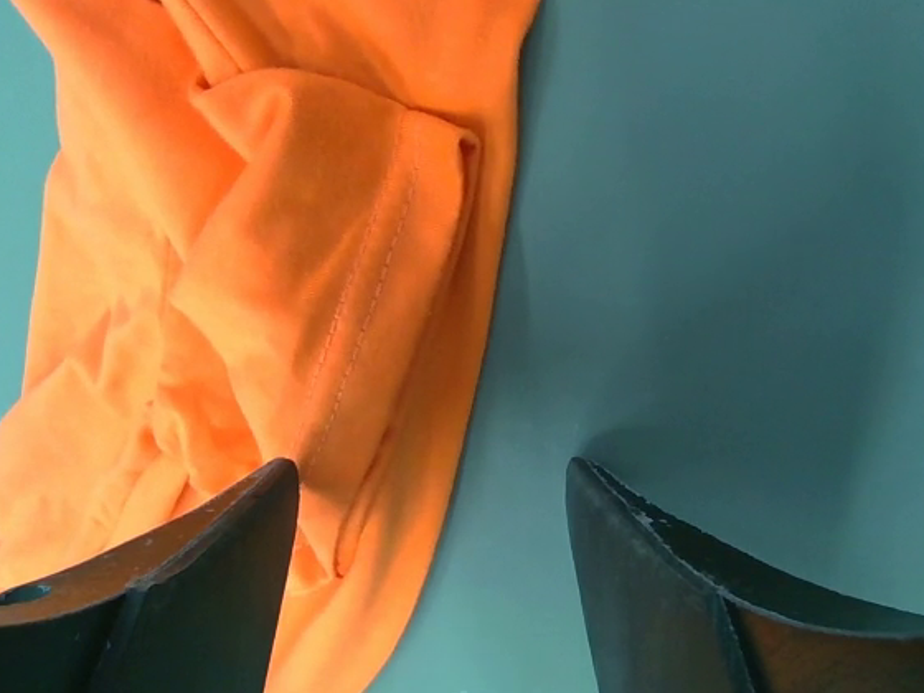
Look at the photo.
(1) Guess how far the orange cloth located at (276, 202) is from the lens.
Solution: Depth: 130 mm.
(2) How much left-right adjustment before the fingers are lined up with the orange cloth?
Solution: 31 mm to the left, more or less.
